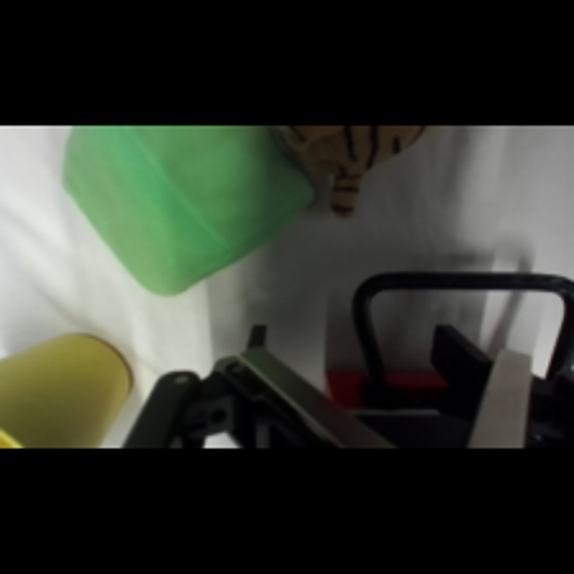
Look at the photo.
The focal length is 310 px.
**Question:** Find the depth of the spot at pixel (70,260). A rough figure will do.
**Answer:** 7 inches.

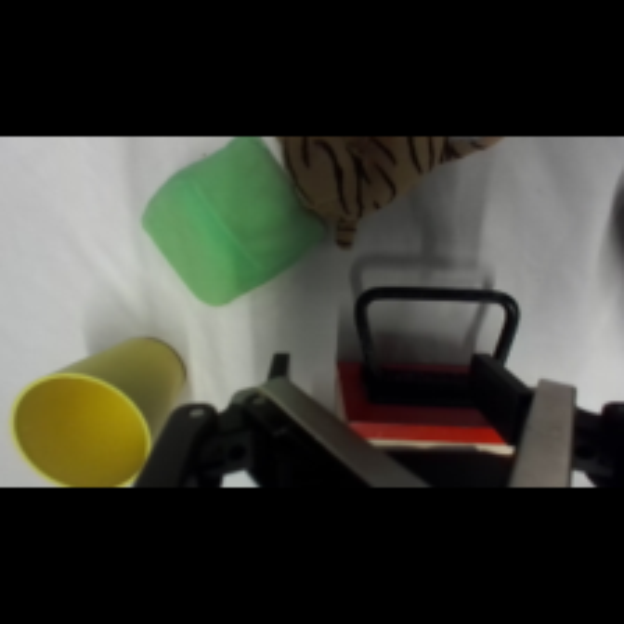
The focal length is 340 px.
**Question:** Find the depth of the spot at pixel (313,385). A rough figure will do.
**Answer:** 11 inches.

